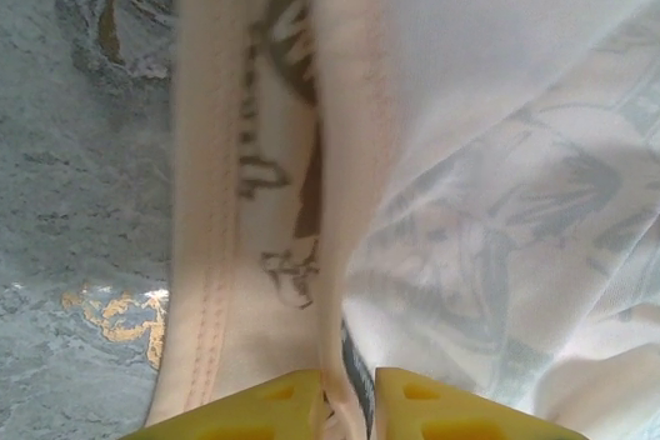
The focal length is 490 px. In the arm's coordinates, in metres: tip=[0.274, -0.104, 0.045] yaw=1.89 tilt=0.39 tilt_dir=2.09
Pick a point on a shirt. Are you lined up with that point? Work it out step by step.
Shirt: at (310, 160)
Going straight down, the gripper lands at: (310, 330)
Gap right in the image ≈ 0.002 m
Gap up in the image ≈ 0.039 m
Image right, in the arm's axes = (cos(yaw), sin(yaw)) = (cos(1.89), sin(1.89)) = (-0.314, 0.949)
Image up, in the arm's axes = (-sin(yaw), cos(yaw)) = (-0.949, -0.314)
Move = gap right × image right + gap up × image up = 0.002 × (-0.314, 0.949) + 0.039 × (-0.949, -0.314) = (-0.038, -0.010) m
Target = tip + move = (0.274, -0.104) + (-0.038, -0.010) = (0.236, -0.114) m
Distance to move = √((-0.038)² + (-0.010)²) = 0.039 m
Lined up (within 0.02 m)? 0.039 ≥ 0.02, so no
